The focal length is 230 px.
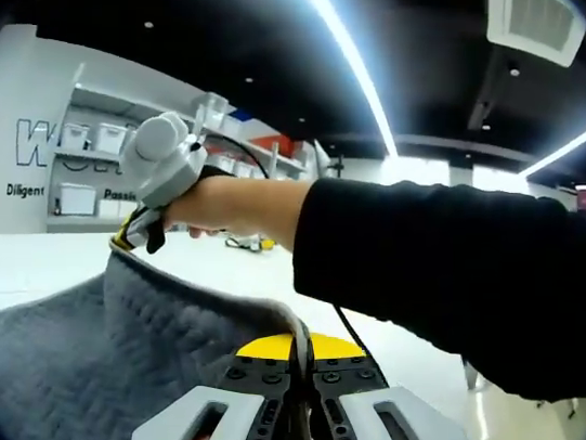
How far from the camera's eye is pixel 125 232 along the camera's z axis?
0.754ft

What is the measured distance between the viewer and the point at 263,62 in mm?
2409

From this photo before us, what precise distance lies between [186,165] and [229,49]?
9.201 feet

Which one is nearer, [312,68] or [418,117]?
[312,68]

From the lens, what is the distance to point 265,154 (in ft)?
11.35

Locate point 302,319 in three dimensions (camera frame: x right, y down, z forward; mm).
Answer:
(15, 158, 343)

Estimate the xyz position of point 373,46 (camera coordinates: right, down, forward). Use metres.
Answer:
(0.920, -2.055, 2.002)

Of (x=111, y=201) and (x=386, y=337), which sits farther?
(x=111, y=201)

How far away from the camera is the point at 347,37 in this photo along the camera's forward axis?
5.131 ft

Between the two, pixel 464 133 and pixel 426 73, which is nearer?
pixel 426 73

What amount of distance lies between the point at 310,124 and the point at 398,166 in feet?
8.60

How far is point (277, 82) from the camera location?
2899 millimetres

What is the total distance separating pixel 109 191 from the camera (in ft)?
6.43

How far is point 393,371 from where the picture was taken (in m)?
0.21

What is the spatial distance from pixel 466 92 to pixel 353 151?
135.84 inches

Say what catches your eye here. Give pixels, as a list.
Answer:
- black sleeve (456, 276)
- towel (65, 352)

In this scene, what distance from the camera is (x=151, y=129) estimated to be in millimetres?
153

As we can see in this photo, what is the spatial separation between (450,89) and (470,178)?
3.08 m
